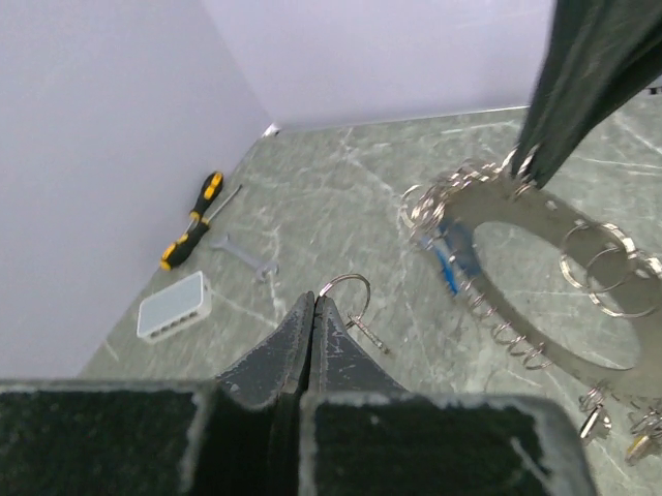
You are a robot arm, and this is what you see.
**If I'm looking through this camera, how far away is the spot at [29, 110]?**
~56.9 centimeters

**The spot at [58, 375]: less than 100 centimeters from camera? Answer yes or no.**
yes

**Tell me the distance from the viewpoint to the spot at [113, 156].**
~66.4 centimeters

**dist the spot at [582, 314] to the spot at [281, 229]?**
~41.0 centimeters

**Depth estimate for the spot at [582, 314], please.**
~39.4 centimeters

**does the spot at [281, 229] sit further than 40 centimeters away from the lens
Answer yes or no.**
yes

